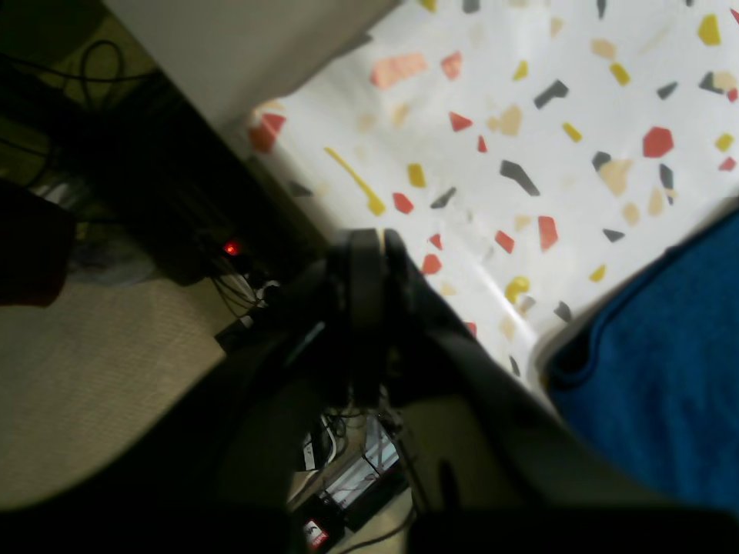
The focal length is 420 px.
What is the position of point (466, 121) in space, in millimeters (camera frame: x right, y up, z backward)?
(37, 60, -164)

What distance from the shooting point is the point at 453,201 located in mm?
166

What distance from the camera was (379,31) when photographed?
0.146 metres

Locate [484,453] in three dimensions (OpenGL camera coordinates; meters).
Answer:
(0.017, -0.026, -0.061)

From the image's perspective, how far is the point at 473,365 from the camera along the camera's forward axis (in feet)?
0.242

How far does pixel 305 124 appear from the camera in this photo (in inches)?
5.53

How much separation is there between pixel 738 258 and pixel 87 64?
1146mm

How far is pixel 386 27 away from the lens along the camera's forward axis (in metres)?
0.147

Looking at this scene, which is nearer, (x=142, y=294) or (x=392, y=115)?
(x=392, y=115)

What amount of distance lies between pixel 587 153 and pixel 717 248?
0.227 ft

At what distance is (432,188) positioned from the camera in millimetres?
164

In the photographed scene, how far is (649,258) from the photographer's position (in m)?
0.180

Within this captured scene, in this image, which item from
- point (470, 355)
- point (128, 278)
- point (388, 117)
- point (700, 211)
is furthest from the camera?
point (128, 278)

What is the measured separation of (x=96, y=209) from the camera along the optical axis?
0.877 m

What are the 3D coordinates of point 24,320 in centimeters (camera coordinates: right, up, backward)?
(-75.0, -9.4, -88.4)

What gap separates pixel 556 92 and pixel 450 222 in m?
0.068

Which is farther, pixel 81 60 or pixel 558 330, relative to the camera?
pixel 81 60

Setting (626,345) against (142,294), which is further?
(142,294)

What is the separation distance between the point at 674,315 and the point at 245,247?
836 millimetres

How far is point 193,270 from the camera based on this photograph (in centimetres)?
90.6

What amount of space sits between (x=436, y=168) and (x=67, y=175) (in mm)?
969

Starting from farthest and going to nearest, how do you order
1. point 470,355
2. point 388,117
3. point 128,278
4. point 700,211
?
point 128,278 → point 700,211 → point 388,117 → point 470,355

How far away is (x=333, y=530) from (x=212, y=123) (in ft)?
3.234
